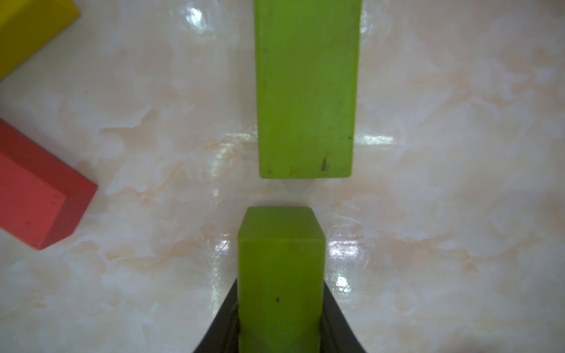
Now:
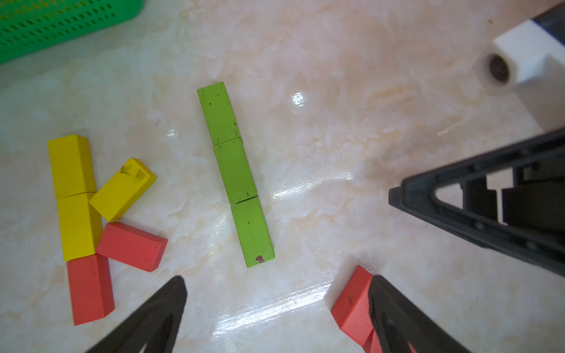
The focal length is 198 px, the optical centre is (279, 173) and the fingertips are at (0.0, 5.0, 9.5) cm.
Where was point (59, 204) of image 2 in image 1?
out of view
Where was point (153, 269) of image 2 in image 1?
[49, 242]
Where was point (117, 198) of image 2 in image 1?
out of view
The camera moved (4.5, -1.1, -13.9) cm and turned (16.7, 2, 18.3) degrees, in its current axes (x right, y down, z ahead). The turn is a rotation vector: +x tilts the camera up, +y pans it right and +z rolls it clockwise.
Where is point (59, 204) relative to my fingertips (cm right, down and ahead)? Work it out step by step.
Match in image 1: out of view, so can't triangulate
Estimated depth ≈ 20.5 cm
Right of the camera = (x - centre x) * depth / focal length = (59 - 279) * 20.5 / 198 = -22.8 cm
Down from the camera = (y - centre y) * depth / focal length = (204 - 173) * 20.5 / 198 = 3.2 cm
Offset = (right, down, depth) - fingertips = (-22.8, 3.2, 20.5) - (0.0, 5.0, 9.5) = (-22.8, -1.8, 11.0) cm
Between the fingers? no
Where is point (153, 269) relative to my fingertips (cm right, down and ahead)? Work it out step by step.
Match in image 1: (49, 242)
Lens distortion: small
Corrected for the turn = (49, 242) rotated by (-16.7, -2, -18.3) degrees = (26, 420)
Disparity in y = 420 - 269 = 151 px
Pixels from centre = 420 - 173 = 247 px
Depth = (focal length * move down - pixels from centre * move ahead) / disparity = (198 * (-1.1) - 247 * (-13.9)) / 151 = (-217.8 - (-3433.3)) / 151 = 3215.5 / 151 = 21.3 cm
Right of the camera ≈ -13.5 cm
Down from the camera ≈ 9.7 cm
Offset = (right, down, depth) - fingertips = (-13.5, 9.7, 21.3) - (0.0, 5.0, 9.5) = (-13.5, 4.7, 11.8) cm
Between the fingers? no
